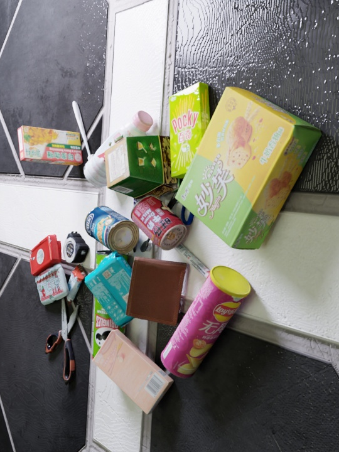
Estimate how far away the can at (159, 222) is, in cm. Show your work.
Edges: (135, 200), (180, 244)
Actual size across the line of sight ≈ 11.7 cm
Size in the image = sqrt((180 - 135)^2 + (244 - 200)^2) = 63 px
Focal length ≈ 580 px
Depth = focal length * actual size / size in the image = 580 * 11.7 / 63 = 107.7 cm
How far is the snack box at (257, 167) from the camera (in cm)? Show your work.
Edges: (279, 106), (212, 231)
Actual size across the line of sight ≈ 22.1 cm
Size in the image = sqrt((279 - 212)^2 + (231 - 106)^2) = 142 px
Depth = focal length * actual size / size in the image = 580 * 22.1 / 142 = 90.3 cm
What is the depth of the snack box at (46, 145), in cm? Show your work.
Edges: (18, 142), (82, 149)
Actual size across the line of sight ≈ 14.9 cm
Size in the image = sqrt((82 - 18)^2 + (149 - 142)^2) = 64 px
Depth = focal length * actual size / size in the image = 580 * 14.9 / 64 = 135.0 cm
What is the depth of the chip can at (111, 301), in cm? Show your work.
Edges: (116, 252), (93, 357)
Actual size across the line of sight ≈ 22.7 cm
Size in the image = sqrt((116 - 93)^2 + (357 - 252)^2) = 107 px
Depth = focal length * actual size / size in the image = 580 * 22.7 / 107 = 123.0 cm
